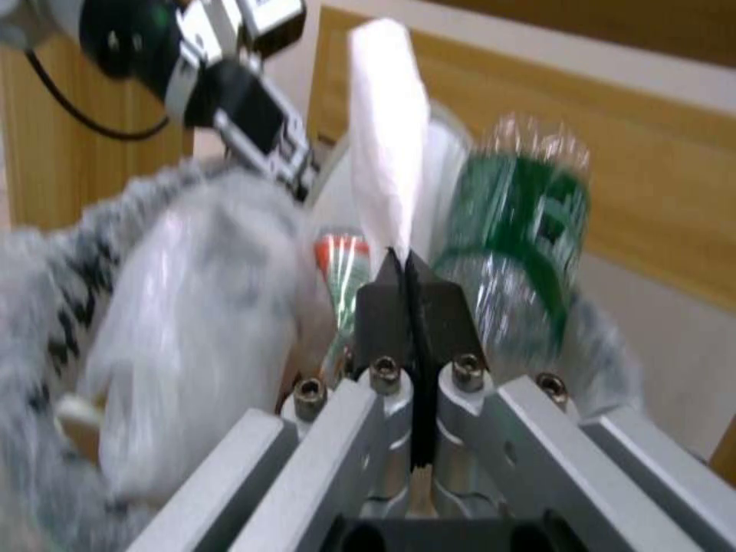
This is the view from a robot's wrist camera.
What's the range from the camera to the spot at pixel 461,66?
about 12.0 inches
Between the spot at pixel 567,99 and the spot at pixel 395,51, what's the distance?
about 7.2 inches
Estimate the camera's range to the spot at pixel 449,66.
about 12.2 inches
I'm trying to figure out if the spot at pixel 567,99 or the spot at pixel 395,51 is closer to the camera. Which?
the spot at pixel 395,51
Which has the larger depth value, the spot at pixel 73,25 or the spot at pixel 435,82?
the spot at pixel 435,82
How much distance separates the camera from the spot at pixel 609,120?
about 10.4 inches
